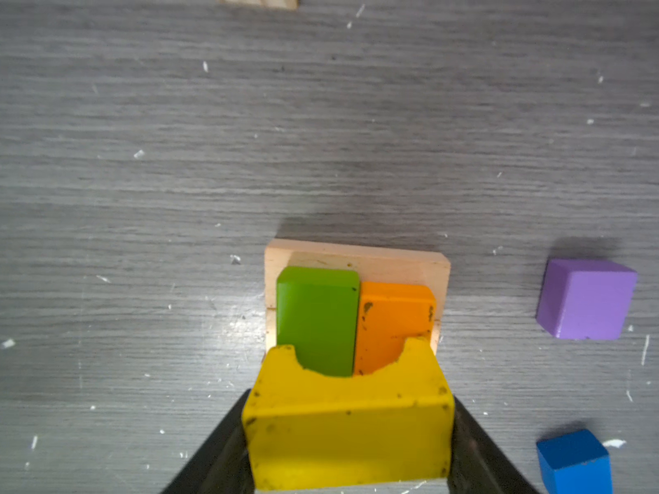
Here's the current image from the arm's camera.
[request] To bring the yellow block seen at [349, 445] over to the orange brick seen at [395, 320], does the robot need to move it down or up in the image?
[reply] Up.
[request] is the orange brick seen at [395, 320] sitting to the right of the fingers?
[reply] Yes.
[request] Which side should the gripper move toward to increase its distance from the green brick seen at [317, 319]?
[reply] Right.
